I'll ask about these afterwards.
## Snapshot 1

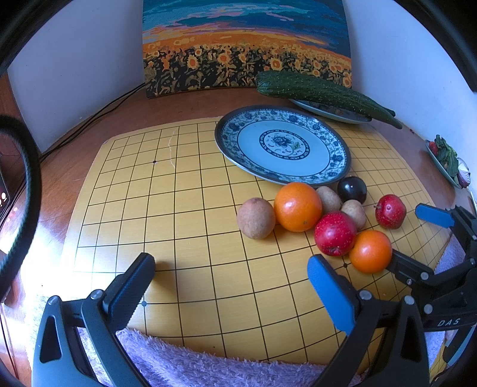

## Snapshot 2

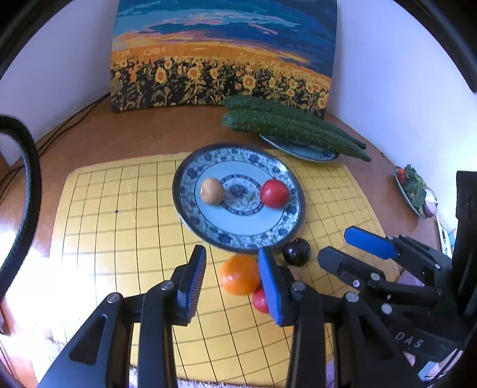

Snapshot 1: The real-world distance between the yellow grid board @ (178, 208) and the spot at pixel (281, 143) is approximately 12.7 cm.
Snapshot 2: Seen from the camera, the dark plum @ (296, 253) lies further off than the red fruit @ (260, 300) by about 2.9 cm.
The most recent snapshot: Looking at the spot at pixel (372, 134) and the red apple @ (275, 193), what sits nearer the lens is the red apple @ (275, 193).
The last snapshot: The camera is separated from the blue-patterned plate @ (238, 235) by 17.7 cm.
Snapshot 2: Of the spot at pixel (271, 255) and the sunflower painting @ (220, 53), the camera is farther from the sunflower painting @ (220, 53).
